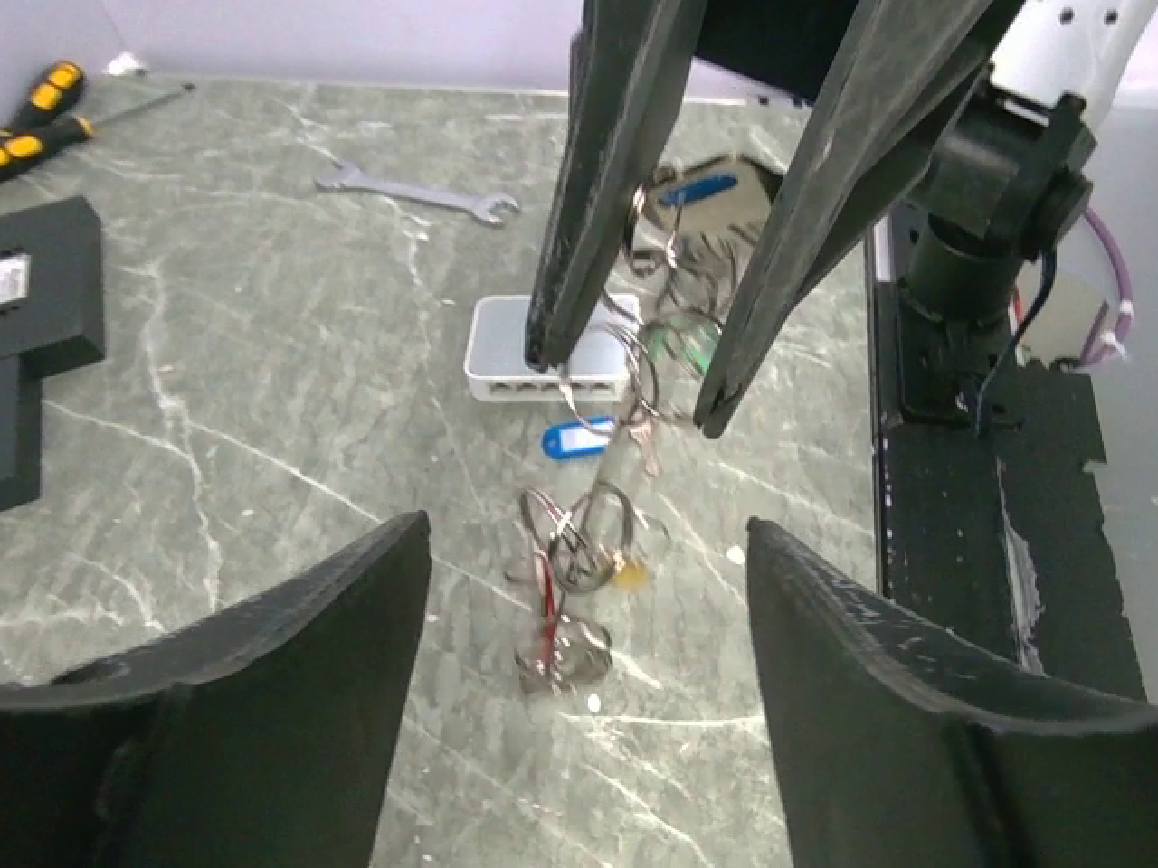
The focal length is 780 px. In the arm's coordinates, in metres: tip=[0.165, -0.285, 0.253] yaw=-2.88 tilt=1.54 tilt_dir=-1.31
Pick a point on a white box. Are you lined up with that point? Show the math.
White box: at (505, 353)
Spot straight below the gripper: (632, 813)
Gap right in the image ≈ -0.075 m
Gap up in the image ≈ 0.251 m
Image right, in the arm's axes = (cos(yaw), sin(yaw)) = (cos(-2.88), sin(-2.88)) = (-0.966, -0.259)
Image up, in the arm's axes = (-sin(yaw), cos(yaw)) = (0.259, -0.966)
Move = gap right × image right + gap up × image up = -0.075 × (-0.966, -0.259) + 0.251 × (0.259, -0.966) = (0.137, -0.223) m
Target = tip + move = (0.165, -0.285) + (0.137, -0.223) = (0.302, -0.508) m
Distance to move = √(0.137² + (-0.223)²) = 0.262 m
Lined up (within 0.02 m)? 0.262 ≥ 0.02, so no
